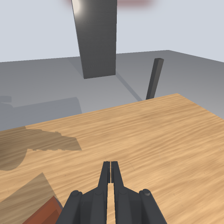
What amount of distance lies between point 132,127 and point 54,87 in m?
2.10

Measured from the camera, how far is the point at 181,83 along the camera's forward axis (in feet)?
6.98

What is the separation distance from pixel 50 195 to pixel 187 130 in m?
0.27

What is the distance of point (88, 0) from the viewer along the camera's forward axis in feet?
5.42

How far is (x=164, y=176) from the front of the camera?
0.16 m

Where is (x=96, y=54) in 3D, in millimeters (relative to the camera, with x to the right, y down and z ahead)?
(-290, -1088, 2111)

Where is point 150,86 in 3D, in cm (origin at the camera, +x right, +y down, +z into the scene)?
(44.2, -29.2, 127.1)

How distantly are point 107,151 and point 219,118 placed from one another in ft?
0.92

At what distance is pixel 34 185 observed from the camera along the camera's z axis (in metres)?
0.15

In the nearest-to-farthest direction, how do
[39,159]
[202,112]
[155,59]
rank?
1. [39,159]
2. [202,112]
3. [155,59]

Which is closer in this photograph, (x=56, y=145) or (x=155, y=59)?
(x=56, y=145)

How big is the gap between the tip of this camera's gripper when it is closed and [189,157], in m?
0.14

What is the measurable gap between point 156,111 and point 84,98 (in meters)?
1.52

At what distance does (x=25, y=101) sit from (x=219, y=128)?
2.04m

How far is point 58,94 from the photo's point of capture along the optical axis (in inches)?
70.21

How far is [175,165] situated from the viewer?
176 mm

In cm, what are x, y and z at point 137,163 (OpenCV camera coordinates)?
(4.0, 8.3, 17.9)

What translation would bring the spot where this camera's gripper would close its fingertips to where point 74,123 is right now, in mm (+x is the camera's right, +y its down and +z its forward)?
(-82, -38, 125)

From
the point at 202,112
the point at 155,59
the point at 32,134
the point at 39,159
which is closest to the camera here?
the point at 39,159

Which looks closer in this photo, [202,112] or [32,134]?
[32,134]

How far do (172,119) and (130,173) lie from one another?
0.552ft

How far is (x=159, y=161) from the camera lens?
182 millimetres

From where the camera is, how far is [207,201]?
0.463 feet

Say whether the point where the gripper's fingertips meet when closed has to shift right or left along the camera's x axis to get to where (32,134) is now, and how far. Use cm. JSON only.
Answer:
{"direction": "left", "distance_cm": 15.9}

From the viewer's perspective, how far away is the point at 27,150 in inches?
7.78

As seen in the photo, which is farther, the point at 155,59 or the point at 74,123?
the point at 155,59
